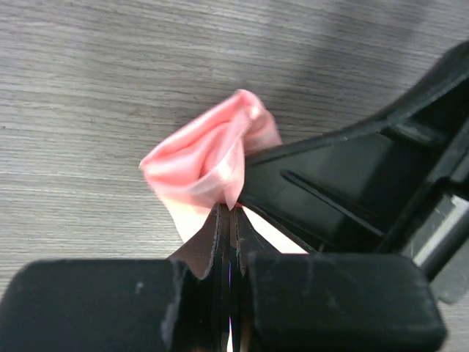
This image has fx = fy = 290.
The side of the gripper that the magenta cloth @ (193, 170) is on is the left.
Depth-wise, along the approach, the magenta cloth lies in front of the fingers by 0.5 inches.
